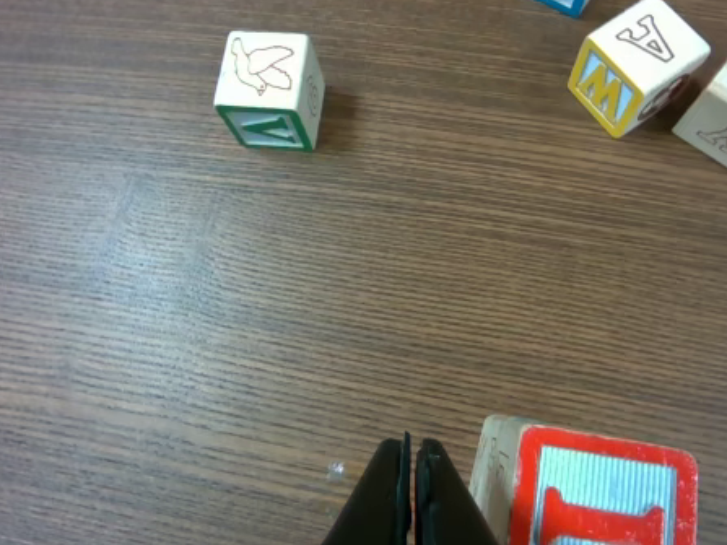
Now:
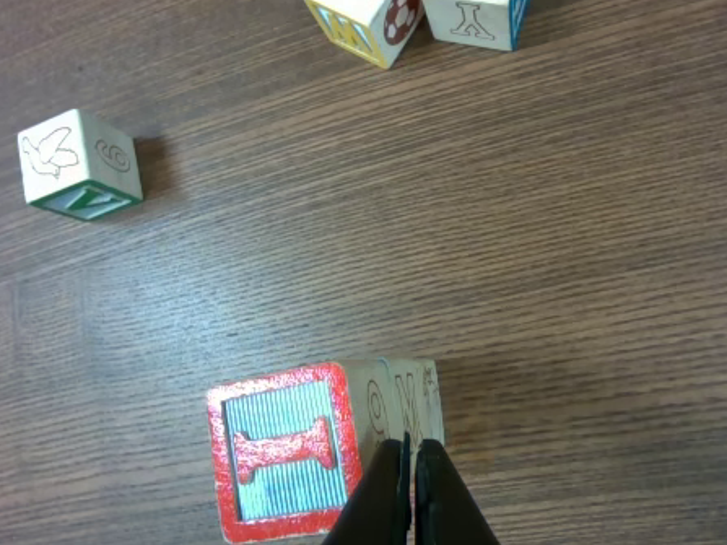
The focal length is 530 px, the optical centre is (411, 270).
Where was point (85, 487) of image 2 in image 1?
[131, 422]
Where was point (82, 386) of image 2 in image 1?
[169, 312]
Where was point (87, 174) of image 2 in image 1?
[294, 105]
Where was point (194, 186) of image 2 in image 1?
[374, 160]
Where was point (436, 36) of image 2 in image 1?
[675, 130]
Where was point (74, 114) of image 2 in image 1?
[302, 40]
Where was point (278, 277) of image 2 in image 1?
[434, 290]
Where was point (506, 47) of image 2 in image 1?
out of view
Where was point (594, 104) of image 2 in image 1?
out of view
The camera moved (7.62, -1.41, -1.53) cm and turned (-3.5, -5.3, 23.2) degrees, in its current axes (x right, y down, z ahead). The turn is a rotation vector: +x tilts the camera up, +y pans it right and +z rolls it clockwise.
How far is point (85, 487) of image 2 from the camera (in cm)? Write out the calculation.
Same point in image 1: (131, 422)
Lens distortion: small
With the camera's turn undone = (131, 422) rotated by (3.5, 5.3, -23.2) degrees = (265, 466)
Parallax in x = 265 - 85 = 180 px
Pixels from centre = 265 - 411 = -146 px
Depth = (focal length * move right - pixels from centre * move ahead) / parallax = (530 * 7.62 - (-146) * (-1.53)) / 180 = (4038.6 - 223.38) / 180 = 3815.22 / 180 = 21.2 cm
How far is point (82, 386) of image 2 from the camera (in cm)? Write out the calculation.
Same point in image 1: (169, 312)
Lens distortion: small
With the camera's turn undone = (169, 312) rotated by (3.5, 5.3, -23.2) degrees = (254, 358)
Parallax in x = 254 - 82 = 172 px
Pixels from centre = 254 - 411 = -157 px
Depth = (focal length * move right - pixels from centre * move ahead) / parallax = (530 * 7.62 - (-157) * (-1.53)) / 172 = (4038.6 - 240.21) / 172 = 3798.39 / 172 = 22.1 cm
